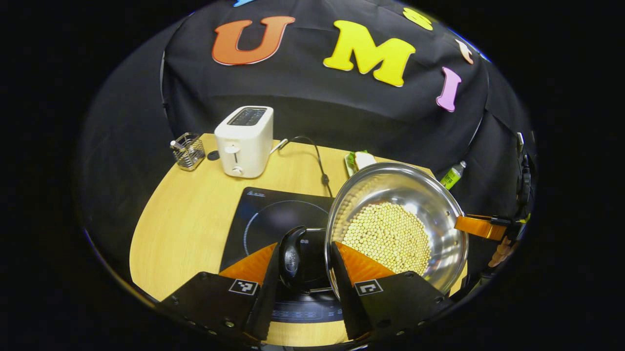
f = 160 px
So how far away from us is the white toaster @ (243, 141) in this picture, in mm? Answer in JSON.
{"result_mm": 329}
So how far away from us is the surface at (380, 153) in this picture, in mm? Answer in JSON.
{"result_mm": 754}
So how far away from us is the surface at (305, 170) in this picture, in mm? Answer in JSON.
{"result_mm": 509}
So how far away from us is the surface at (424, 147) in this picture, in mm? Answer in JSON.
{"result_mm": 726}
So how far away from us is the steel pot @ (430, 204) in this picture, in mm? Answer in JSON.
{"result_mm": 232}
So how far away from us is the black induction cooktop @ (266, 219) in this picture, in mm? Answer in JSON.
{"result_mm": 304}
